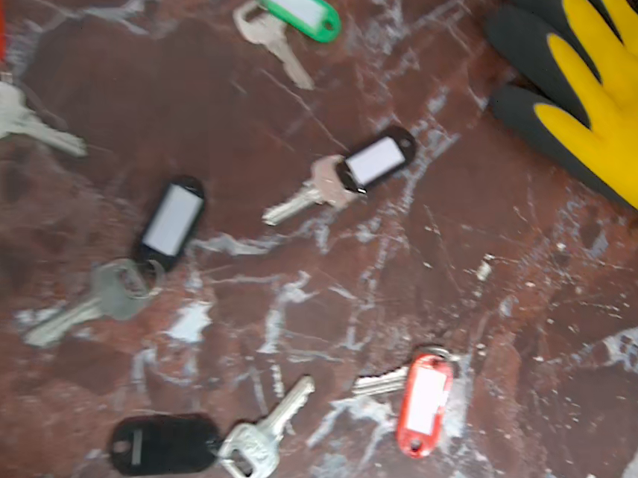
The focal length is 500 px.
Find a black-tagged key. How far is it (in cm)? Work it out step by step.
Pixel: (156, 444)
Edge pixels: (109, 447), (220, 441)
Apparent size = sqrt((220 - 109)^2 + (447 - 441)^2) = 111 px
Physical size ≈ 4.9 cm
Distance = focal length * physical size / apparent size = 500 * 4.9 / 111 = 22.1 cm
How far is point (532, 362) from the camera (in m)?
0.275
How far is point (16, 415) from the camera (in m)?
0.216
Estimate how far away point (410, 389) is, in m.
0.255
